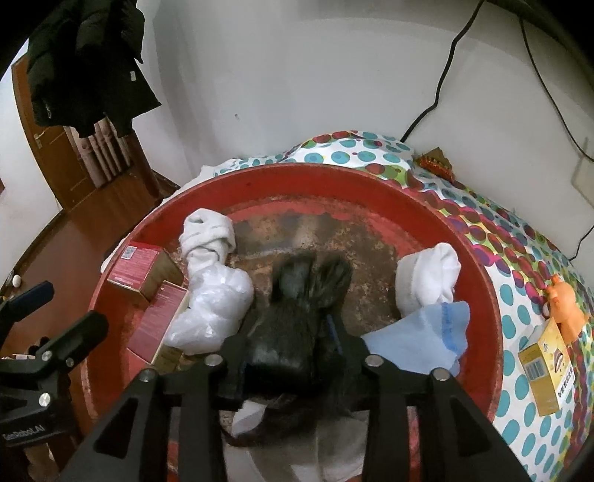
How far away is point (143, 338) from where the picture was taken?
12.6 centimetres

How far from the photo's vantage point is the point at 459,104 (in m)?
0.202

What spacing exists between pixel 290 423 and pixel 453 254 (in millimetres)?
146

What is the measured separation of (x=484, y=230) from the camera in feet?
0.688

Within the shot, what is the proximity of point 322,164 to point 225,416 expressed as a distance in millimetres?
248

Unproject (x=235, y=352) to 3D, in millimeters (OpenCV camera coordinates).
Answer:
(-23, 38, 84)

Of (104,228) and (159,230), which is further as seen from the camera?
(104,228)

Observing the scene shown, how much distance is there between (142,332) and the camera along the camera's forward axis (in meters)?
0.129

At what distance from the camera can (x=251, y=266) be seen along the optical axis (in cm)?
19.8

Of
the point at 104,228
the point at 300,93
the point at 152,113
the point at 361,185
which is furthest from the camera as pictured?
the point at 104,228

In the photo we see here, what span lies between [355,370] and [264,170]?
21.7 cm

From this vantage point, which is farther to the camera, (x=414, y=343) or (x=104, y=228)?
(x=104, y=228)

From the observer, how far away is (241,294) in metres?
0.148

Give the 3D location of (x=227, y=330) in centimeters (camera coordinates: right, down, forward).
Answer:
(-4.1, 4.6, 13.2)

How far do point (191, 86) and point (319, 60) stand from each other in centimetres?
51.2

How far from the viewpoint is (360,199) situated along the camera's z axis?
0.764 feet

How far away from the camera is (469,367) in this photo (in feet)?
0.378

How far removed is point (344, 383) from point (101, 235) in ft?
6.017

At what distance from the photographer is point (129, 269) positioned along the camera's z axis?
0.471 ft

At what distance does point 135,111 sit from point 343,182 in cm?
73.6

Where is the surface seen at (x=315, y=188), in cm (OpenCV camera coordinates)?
(2.5, -7.6, 24.5)

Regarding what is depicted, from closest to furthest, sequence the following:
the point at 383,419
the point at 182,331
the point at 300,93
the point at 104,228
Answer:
the point at 383,419 < the point at 182,331 < the point at 300,93 < the point at 104,228
